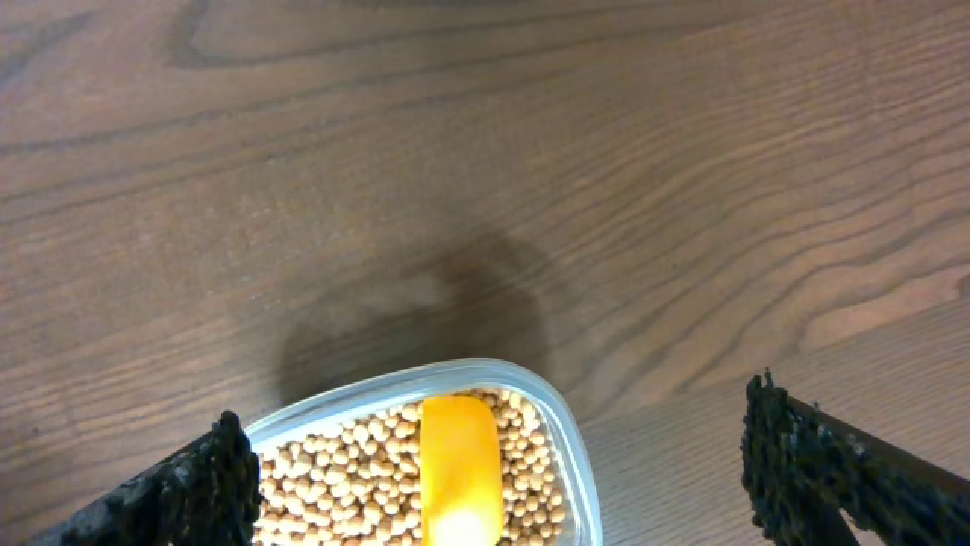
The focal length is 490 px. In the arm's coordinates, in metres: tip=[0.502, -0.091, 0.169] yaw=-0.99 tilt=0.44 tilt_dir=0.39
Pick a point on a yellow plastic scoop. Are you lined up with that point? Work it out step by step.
Yellow plastic scoop: pixel (459, 431)
Going straight down, the gripper lands at: (453, 334)
Gap right in the image ~ 0.000 m
Gap up in the image ~ -0.029 m
Image right, in the arm's axes = (cos(yaw), sin(yaw)) = (cos(-0.99), sin(-0.99)) = (0.549, -0.836)
Image up, in the arm's axes = (-sin(yaw), cos(yaw)) = (0.836, 0.549)
Move = gap right * image right + gap up * image up = 0.000 * (0.549, -0.836) + (-0.029) * (0.836, 0.549) = (-0.024, -0.016) m
New position = tip + move = (0.502, -0.091) + (-0.024, -0.016) = (0.478, -0.107) m
Distance to move = sqrt((-0.024)**2 + (-0.016)**2) = 0.029 m
Lined up (within 0.02 m)? 0.029 >= 0.02, so no
